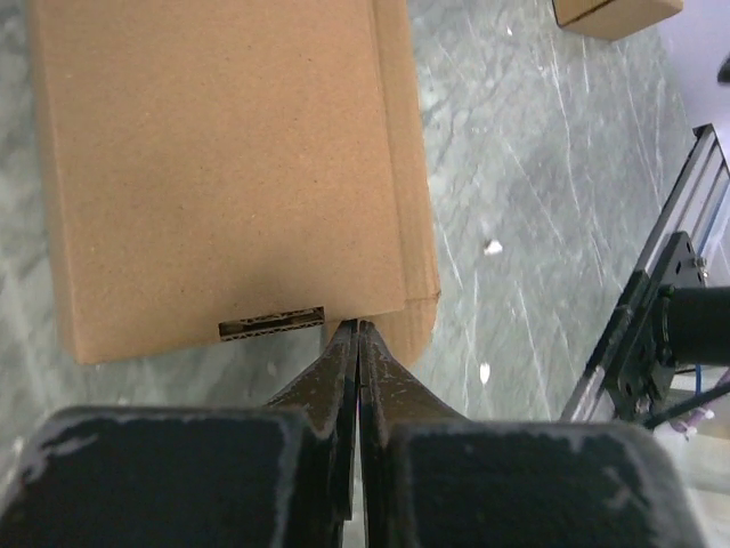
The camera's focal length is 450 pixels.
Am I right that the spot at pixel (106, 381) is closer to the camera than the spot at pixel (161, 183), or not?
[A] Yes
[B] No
[B]
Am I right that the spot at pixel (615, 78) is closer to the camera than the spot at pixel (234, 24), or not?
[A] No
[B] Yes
[A]
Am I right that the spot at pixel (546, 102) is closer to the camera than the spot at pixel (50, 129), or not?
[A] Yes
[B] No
[B]
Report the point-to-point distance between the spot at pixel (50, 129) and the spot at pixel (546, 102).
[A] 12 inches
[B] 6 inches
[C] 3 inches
[A]
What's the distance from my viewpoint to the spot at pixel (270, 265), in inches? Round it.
5 inches
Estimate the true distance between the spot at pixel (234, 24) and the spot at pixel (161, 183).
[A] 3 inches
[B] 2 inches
[B]
